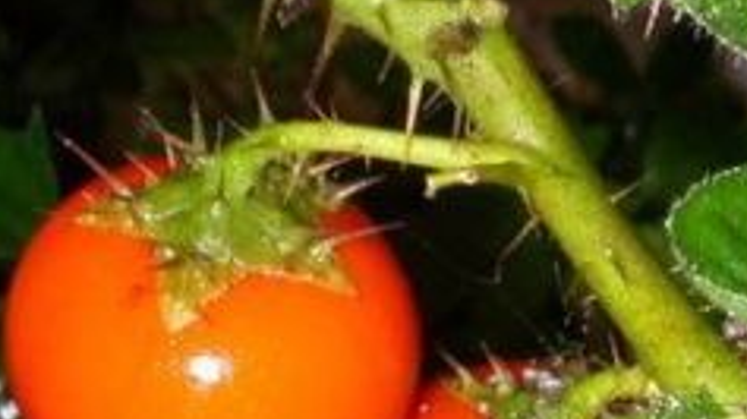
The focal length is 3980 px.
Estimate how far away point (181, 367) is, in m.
0.253
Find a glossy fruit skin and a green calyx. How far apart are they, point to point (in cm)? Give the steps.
Glossy fruit skin: at (209, 379), depth ≈ 25.2 cm
Green calyx: at (231, 228), depth ≈ 25.2 cm
Gap in the image plane ≈ 1.0 cm
Depth gap = 25.2 - 25.2 = 0.0 cm
Distance = sqrt(gap in the image plane^2 + depth gap^2) = sqrt(1.0^2 + 0.0^2) = 1.0 cm
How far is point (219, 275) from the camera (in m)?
0.252
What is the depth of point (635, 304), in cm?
23.9
